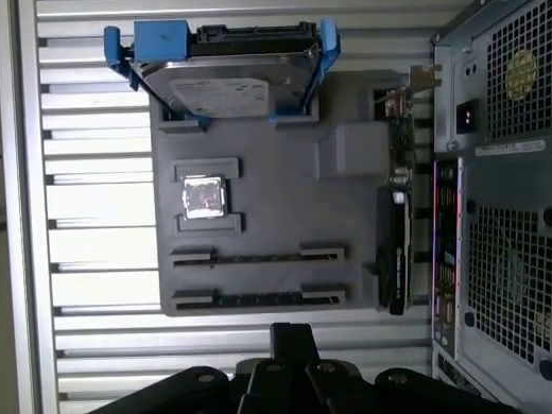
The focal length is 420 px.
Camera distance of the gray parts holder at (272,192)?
It's roughly 14.2 inches from the lens.
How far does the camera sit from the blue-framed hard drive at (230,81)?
9.6 inches, roughly.
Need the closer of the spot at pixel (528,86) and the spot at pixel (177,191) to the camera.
Going with the spot at pixel (528,86).
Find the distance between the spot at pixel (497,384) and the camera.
10.8 inches or so.
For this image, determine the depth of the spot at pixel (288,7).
It's about 14.2 inches away.
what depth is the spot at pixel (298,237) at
Depth: 14.3 inches.
